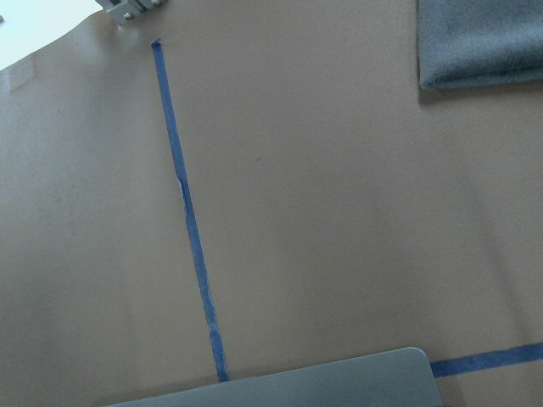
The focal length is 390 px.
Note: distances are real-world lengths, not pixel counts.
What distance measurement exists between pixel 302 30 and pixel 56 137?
282 millimetres

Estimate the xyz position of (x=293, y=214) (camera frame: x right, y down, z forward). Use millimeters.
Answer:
(17, 10, 319)

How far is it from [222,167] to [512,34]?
0.778ft

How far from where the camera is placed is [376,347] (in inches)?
11.10

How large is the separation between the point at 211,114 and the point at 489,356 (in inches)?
11.37

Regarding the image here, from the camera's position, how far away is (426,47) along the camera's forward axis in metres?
0.29

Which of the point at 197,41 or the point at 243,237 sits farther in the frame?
the point at 197,41

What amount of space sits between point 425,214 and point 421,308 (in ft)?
0.22

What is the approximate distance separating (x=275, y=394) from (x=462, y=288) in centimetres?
15.6

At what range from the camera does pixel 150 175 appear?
1.224 feet

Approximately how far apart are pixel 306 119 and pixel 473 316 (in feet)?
0.63

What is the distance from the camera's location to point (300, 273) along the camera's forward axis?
12.19 inches

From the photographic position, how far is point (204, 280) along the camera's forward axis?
0.34 m

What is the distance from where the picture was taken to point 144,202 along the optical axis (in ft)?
1.22

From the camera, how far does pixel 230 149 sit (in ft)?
1.14

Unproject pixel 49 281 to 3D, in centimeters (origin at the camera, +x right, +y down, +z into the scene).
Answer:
(-22.5, 8.0, 39.5)

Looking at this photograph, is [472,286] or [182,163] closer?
[472,286]

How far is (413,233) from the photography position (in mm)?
286

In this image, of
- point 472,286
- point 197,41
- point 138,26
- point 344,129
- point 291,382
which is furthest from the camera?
point 138,26

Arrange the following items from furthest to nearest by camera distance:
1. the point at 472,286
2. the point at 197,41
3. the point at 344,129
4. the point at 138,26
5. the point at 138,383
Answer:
1. the point at 138,26
2. the point at 197,41
3. the point at 138,383
4. the point at 344,129
5. the point at 472,286

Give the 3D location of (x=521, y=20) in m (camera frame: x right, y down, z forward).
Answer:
(0.167, -0.122, 0.262)

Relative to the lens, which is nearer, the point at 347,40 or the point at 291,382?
the point at 291,382

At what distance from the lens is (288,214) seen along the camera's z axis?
0.32 meters
